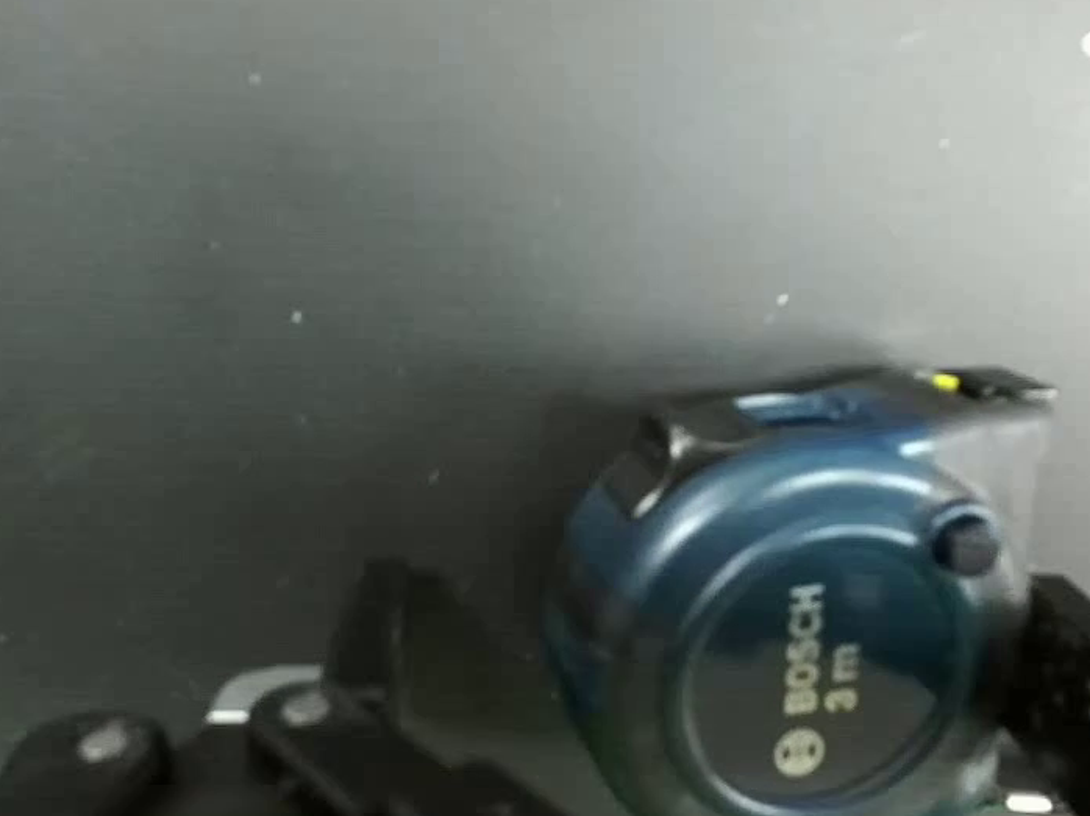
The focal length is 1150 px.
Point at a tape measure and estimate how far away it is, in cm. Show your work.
Location: (790, 582)
Opposite edges: (550, 594), (1023, 614)
Apparent span = sqrt((1023 - 550)^2 + (614 - 594)^2) = 473 px
Physical span: about 6.0 cm
Depth = focal length * physical span / apparent span = 1150 * 6.0 / 473 = 14.6 cm
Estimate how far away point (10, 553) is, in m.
0.160
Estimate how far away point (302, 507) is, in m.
0.162
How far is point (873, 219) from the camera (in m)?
0.157
